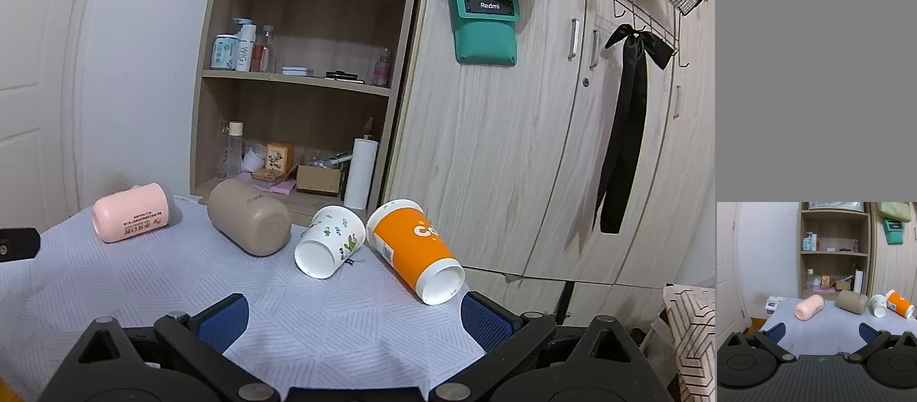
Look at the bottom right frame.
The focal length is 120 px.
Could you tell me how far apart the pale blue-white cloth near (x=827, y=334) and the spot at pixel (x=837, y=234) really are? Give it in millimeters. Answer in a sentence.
The segment joining the pale blue-white cloth near (x=827, y=334) and the spot at pixel (x=837, y=234) has a length of 888 millimeters.

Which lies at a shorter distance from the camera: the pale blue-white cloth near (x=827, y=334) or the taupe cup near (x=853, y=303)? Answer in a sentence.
Out of the pale blue-white cloth near (x=827, y=334) and the taupe cup near (x=853, y=303), closest to the camera is the pale blue-white cloth.

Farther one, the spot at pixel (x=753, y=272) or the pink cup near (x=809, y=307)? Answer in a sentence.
Between the spot at pixel (x=753, y=272) and the pink cup near (x=809, y=307), the more distant from the lens is the spot at pixel (x=753, y=272).

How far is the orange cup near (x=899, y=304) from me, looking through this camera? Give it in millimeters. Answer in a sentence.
Looking through the camera, the orange cup near (x=899, y=304) is about 380 millimeters away.

